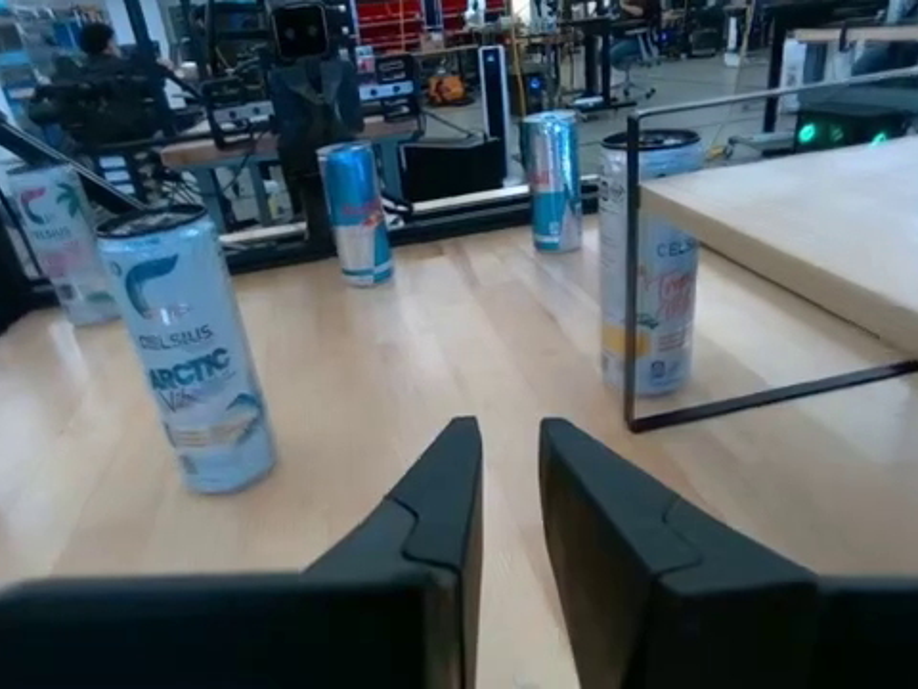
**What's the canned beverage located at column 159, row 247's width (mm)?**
52mm.

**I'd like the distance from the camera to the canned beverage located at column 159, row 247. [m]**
0.284m.

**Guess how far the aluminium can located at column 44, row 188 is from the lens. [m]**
0.555m.

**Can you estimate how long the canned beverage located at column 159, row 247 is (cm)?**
15.7cm.

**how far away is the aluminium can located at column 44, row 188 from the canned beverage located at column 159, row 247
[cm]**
36.9cm.

